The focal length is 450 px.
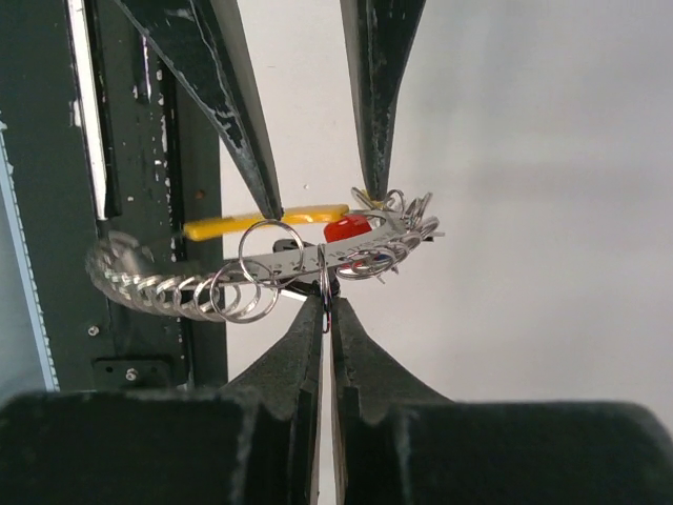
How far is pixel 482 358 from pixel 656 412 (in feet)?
0.798

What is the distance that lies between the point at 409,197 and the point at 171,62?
1.019 ft

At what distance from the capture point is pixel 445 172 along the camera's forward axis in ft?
1.269

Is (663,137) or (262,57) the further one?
(663,137)

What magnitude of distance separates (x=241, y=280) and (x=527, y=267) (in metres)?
0.354

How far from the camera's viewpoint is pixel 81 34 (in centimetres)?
31.5

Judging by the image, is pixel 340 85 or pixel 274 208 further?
pixel 340 85

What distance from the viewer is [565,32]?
1.158 ft

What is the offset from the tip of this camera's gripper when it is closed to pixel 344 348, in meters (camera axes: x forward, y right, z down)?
(-0.053, 0.005, 0.003)

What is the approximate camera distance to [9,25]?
30.7 cm

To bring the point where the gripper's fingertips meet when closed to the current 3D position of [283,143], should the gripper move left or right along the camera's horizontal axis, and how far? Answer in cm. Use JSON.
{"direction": "left", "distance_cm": 3.9}

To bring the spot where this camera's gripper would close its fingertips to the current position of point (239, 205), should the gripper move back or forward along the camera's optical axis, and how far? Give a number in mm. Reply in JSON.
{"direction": "forward", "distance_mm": 230}

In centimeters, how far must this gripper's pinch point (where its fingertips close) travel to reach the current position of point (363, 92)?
6.9

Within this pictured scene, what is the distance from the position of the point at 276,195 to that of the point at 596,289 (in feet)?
1.391

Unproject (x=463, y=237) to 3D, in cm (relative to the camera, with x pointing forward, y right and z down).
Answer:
(41.3, 11.5, -1.4)

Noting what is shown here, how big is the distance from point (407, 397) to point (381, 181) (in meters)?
0.075

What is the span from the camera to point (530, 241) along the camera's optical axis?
42.2cm

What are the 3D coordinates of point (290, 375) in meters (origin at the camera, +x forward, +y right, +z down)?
(0.083, -0.008, 0.022)

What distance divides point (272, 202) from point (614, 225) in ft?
1.326

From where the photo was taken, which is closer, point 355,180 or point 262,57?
point 262,57

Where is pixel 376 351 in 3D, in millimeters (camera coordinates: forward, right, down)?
(96, 9, 21)

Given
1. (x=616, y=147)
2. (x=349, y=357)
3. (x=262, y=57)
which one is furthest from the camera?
(x=616, y=147)

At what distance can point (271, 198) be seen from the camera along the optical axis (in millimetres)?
133

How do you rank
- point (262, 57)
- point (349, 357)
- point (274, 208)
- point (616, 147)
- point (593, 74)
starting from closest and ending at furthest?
point (349, 357) → point (274, 208) → point (262, 57) → point (593, 74) → point (616, 147)

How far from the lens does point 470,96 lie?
14.35 inches

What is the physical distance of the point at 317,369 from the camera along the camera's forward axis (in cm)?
8.8

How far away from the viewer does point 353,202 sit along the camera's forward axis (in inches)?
15.25
